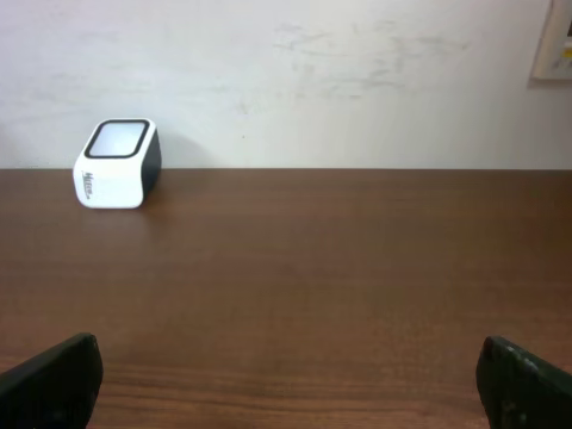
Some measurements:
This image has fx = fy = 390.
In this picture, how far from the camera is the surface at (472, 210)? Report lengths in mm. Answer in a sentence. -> The depth of the surface at (472, 210) is 503 mm.
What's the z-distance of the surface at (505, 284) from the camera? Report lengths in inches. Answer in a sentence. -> The camera sees the surface at (505, 284) at a depth of 14.8 in.
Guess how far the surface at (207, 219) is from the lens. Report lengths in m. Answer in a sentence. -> The surface at (207, 219) appears at a camera distance of 0.493 m.
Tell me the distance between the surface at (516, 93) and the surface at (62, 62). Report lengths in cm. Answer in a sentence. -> In the real scene, the surface at (516, 93) and the surface at (62, 62) are separated by 67.0 cm, point to point.
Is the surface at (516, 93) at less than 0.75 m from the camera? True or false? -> true
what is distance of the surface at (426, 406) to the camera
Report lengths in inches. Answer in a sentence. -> The surface at (426, 406) is at a depth of 10.3 in.
